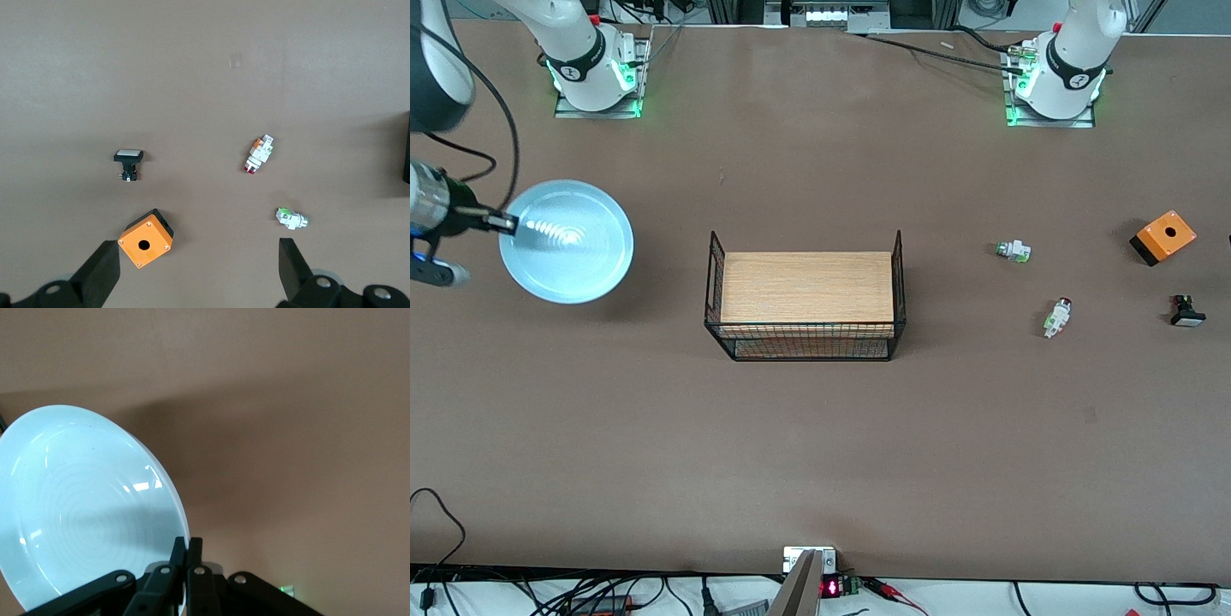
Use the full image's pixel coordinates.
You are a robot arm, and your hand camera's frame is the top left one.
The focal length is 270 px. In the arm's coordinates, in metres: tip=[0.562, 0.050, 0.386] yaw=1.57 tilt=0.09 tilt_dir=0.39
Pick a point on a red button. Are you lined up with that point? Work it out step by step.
Red button: at (259, 155)
Spot straight below the gripper: (205, 140)
Error right in the image ≈ 0.103 m
Error up in the image ≈ -0.027 m
Image right, in the arm's axes = (cos(yaw), sin(yaw)) = (cos(1.57), sin(1.57)) = (0.001, 1.000)
Image up, in the arm's axes = (-sin(yaw), cos(yaw)) = (-1.000, 0.001)
Move = error right × image right + error up × image up = 0.103 × (0.001, 1.000) + (-0.027) × (-1.000, 0.001) = (0.027, 0.103) m
New position = tip + move = (0.562, 0.050) + (0.027, 0.103) = (0.589, 0.153) m
Distance to move = √(0.027² + 0.103²) = 0.106 m
Lined up (within 0.02 m)? 0.106 ≥ 0.02, so no
